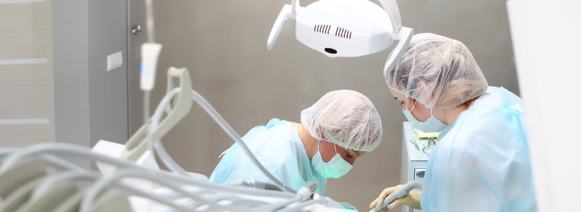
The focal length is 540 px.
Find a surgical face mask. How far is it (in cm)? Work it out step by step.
Position in the image: (425, 125)
Edges: (401, 110), (443, 129)
Span in pixels = √((443 - 401)² + (129 - 110)²) = 46 px
Real span ≈ 13.8 cm
Depth = focal length × real span / span in pixels = 540 × 13.8 / 46 = 162.0 cm
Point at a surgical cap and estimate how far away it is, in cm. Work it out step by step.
Position in the image: (437, 72)
Edges: (384, 71), (487, 83)
Span in pixels = √((487 - 384)² + (83 - 71)²) = 104 px
Real span ≈ 28.7 cm
Depth = focal length × real span / span in pixels = 540 × 28.7 / 104 = 149.0 cm
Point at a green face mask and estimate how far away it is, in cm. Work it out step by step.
Position in the image: (331, 166)
Edges: (311, 161), (349, 169)
Span in pixels = √((349 - 311)² + (169 - 161)²) = 39 px
Real span ≈ 12.4 cm
Depth = focal length × real span / span in pixels = 540 × 12.4 / 39 = 171.7 cm
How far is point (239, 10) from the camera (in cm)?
238.8
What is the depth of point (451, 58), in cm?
146.0
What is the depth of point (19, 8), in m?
1.978
